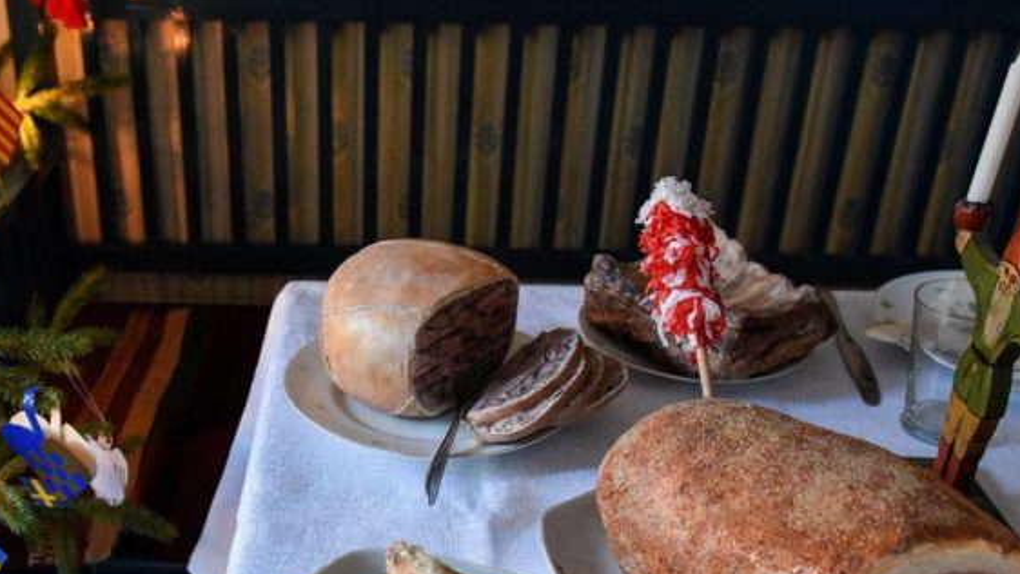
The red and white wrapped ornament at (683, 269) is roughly 42 mm across.
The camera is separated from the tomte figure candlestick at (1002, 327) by 724 mm.
